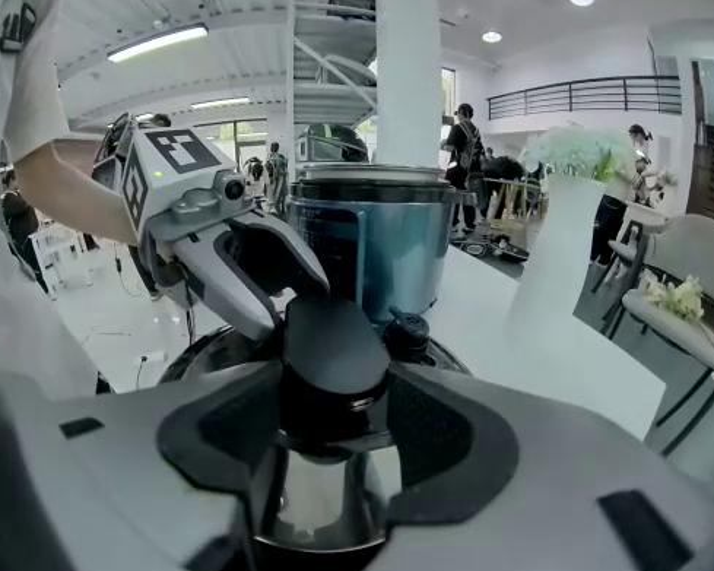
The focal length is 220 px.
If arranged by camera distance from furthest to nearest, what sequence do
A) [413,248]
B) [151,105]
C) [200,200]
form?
[151,105]
[413,248]
[200,200]

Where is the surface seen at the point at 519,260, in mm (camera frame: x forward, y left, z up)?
(1806, -1494, 190)

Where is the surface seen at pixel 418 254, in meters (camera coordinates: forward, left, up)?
(0.257, -0.073, 0.035)

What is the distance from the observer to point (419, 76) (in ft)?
2.350

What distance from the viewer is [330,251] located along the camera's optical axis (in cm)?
23.9

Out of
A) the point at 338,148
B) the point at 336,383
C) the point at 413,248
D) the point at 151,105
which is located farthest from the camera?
the point at 151,105

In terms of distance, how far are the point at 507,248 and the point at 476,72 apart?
22.188ft

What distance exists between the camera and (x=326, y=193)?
22.1 cm

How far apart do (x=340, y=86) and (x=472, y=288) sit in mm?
1160

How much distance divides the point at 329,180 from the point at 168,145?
0.160 m

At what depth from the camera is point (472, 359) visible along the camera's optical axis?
0.925 ft

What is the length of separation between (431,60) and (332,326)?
3.986 ft

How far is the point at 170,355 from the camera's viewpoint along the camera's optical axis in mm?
1111

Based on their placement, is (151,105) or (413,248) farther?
(151,105)

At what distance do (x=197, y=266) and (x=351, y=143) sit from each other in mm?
1242

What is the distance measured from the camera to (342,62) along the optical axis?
0.858 meters

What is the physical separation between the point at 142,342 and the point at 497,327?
1928 millimetres

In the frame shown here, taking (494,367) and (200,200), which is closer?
(200,200)

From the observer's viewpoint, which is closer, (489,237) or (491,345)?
(491,345)

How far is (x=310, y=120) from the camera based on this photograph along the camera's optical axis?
1509 mm

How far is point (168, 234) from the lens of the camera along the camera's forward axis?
0.118 meters

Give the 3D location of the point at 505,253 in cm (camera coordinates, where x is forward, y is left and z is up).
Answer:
(181.5, -135.8, 25.9)

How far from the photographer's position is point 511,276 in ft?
5.395
